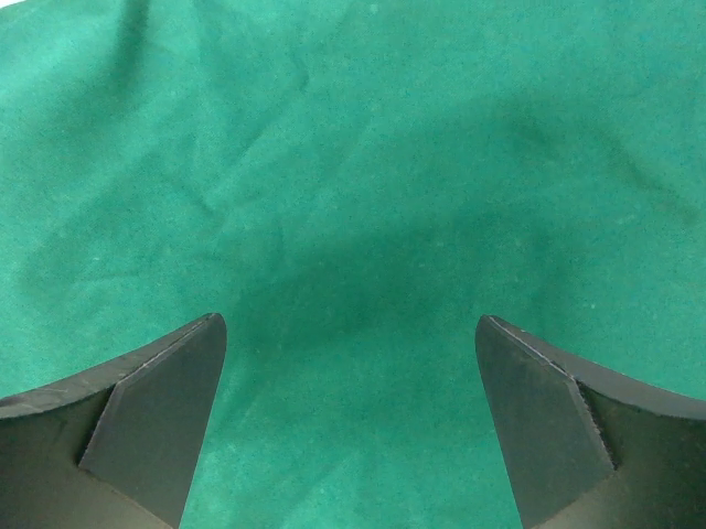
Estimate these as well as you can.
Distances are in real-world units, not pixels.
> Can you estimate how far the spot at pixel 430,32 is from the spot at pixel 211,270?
0.130 meters.
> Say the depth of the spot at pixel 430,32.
0.165 meters.
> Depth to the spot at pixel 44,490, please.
0.065 meters.
